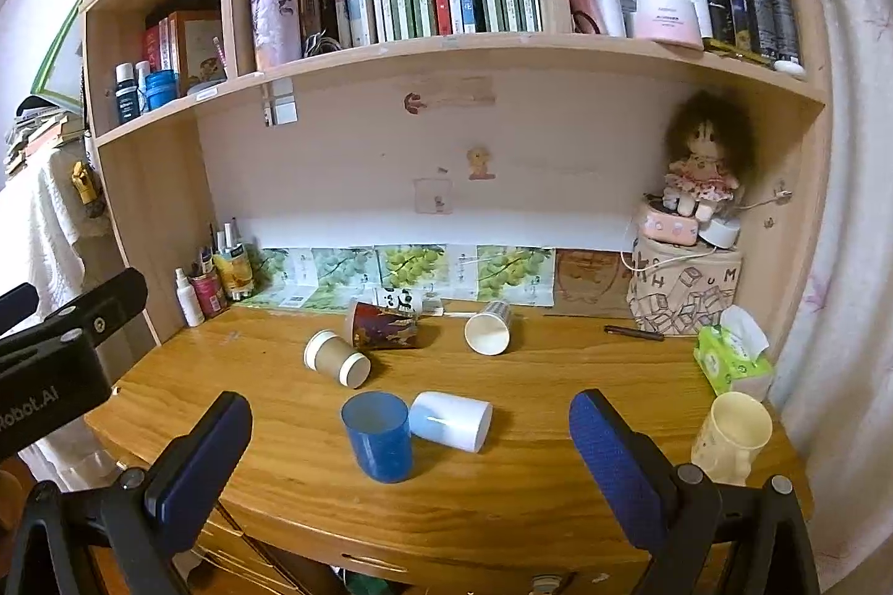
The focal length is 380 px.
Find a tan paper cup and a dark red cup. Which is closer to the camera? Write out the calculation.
Tan paper cup: at (337, 355), depth ≈ 53.0 cm
Dark red cup: at (385, 327), depth ≈ 58.7 cm
Compare the depths: 53.0 < 58.7
Closer to the camera: tan paper cup
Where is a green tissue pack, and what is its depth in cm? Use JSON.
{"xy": [732, 354], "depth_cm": 39.1}
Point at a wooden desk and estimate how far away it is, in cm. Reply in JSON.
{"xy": [530, 465], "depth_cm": 38.9}
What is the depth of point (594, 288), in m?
0.697
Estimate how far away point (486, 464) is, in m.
0.400
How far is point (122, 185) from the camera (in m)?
0.557
